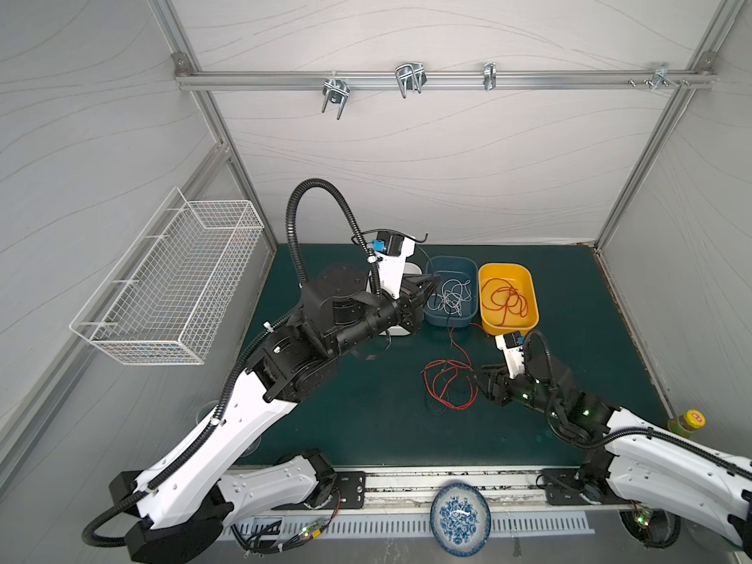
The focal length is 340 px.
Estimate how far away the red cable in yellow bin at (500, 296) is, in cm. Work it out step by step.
Endpoints: (488, 279), (512, 313)
Real size ≈ 13.8 cm
Apparent size = √((512 − 488)² + (313 − 279)²) = 42 px
Depth = focal length × real size ÷ apparent size = 340 × 13.8 ÷ 42 = 111.7 cm
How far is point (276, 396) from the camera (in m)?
0.387
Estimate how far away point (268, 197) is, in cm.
110.1
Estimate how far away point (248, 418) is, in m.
0.386
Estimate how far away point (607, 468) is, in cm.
64.4
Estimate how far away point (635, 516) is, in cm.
74.0
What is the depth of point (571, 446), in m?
0.578
